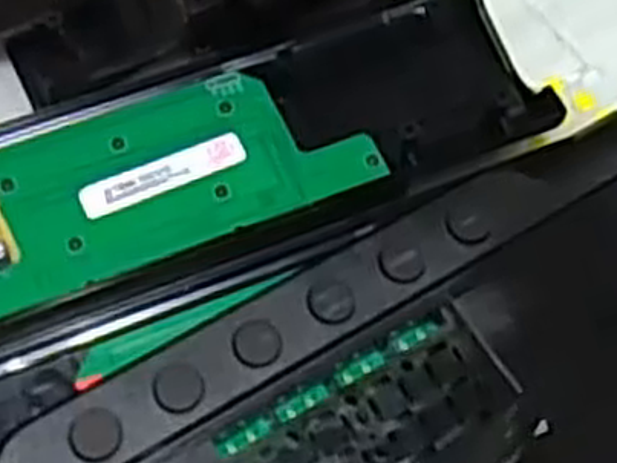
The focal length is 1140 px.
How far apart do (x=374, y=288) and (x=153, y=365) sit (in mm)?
59

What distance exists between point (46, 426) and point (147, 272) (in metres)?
0.062

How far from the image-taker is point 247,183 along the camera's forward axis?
0.330 metres

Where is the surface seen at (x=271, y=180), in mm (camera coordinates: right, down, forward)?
(-11, -15, 330)

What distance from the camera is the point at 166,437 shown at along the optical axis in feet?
0.881

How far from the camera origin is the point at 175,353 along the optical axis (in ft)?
0.912

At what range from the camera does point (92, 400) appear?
10.64 inches

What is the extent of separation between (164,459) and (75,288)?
0.066m

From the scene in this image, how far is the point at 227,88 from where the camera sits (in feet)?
1.127

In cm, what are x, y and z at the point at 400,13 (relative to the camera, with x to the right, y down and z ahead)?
(3.0, -7.1, 36.8)

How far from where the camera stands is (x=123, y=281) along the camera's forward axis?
315 millimetres

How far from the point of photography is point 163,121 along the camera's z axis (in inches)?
13.26

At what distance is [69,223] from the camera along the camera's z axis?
321 millimetres

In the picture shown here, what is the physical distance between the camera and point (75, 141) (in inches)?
13.03

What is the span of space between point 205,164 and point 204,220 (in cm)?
1.9

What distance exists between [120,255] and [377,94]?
0.307 feet

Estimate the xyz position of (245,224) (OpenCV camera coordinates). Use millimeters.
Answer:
(-18, -2, 323)

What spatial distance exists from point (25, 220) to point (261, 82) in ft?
0.268
